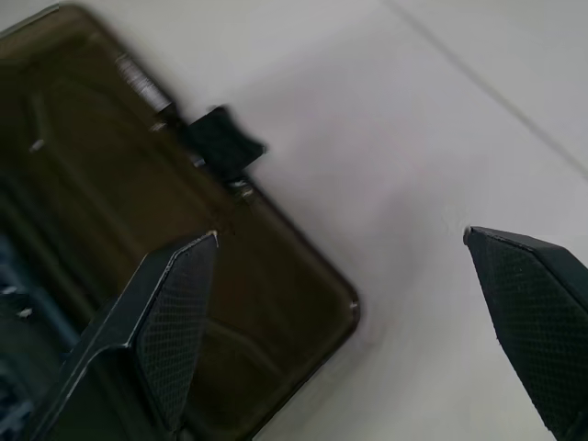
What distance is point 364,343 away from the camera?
0.504ft

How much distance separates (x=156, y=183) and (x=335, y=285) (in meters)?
0.093

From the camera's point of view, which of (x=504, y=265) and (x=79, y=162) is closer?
(x=504, y=265)

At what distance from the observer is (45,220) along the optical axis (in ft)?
0.493

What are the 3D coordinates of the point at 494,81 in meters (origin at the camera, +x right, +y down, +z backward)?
(0.123, -0.084, -0.215)

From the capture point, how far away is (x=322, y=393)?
14.7 centimetres

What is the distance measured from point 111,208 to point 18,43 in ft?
0.336

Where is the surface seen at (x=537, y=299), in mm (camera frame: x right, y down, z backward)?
(49, 16, -71)

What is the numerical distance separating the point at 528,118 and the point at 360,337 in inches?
6.45

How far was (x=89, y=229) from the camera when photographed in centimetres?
15.3

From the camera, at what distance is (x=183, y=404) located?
2.76 inches

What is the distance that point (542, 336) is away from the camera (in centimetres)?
7.0

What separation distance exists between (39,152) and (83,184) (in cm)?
2.6

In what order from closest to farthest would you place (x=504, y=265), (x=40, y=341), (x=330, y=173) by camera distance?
(x=504, y=265), (x=40, y=341), (x=330, y=173)

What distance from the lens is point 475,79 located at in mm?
214

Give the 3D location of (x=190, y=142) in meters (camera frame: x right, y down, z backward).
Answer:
(-0.047, -0.037, -0.173)

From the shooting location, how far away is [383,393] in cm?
14.4

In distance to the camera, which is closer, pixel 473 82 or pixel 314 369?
pixel 314 369

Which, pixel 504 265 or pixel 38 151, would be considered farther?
pixel 38 151

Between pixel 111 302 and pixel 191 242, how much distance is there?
0.024 m

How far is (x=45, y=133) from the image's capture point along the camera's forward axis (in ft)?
0.543

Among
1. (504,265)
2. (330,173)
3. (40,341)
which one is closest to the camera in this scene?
(504,265)

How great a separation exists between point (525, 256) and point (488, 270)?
15 mm
